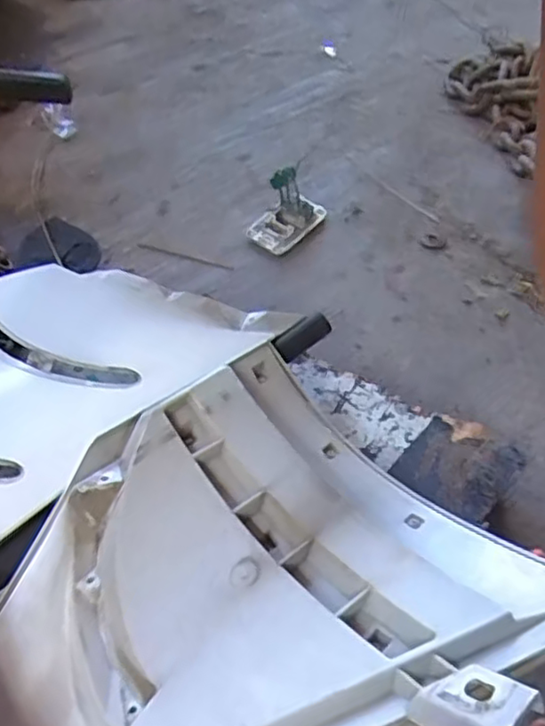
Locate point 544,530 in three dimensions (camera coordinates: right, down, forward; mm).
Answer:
(278, 172, 650)

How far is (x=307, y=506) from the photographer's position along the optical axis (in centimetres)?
52.9

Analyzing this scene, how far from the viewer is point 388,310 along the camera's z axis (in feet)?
2.685

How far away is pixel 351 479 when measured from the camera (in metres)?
0.581

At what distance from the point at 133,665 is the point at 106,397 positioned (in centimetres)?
22.4

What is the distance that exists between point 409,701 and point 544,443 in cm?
38.6

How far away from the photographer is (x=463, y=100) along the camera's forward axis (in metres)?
1.039

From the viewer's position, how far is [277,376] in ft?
2.013

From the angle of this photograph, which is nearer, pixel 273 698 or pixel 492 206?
pixel 273 698

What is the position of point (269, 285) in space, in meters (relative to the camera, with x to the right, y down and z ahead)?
(-0.003, -0.098, 0.832)

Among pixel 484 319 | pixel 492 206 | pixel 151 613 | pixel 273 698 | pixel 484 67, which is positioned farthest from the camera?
pixel 484 67

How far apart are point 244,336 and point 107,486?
0.650 feet

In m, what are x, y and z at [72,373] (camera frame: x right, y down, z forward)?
(-0.178, 0.010, 0.588)

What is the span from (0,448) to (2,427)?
0.78 inches

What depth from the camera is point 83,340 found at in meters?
0.599

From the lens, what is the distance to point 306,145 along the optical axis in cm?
100.9

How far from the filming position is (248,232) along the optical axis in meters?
0.878

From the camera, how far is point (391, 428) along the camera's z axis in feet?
2.177

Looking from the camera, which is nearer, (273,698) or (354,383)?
(273,698)

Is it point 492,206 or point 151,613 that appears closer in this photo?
point 151,613

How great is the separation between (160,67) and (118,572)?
90.1 cm

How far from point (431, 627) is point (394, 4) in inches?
45.31

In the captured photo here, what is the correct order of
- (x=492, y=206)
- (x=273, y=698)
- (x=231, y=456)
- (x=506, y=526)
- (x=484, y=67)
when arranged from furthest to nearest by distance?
(x=484, y=67) > (x=492, y=206) > (x=506, y=526) > (x=231, y=456) > (x=273, y=698)
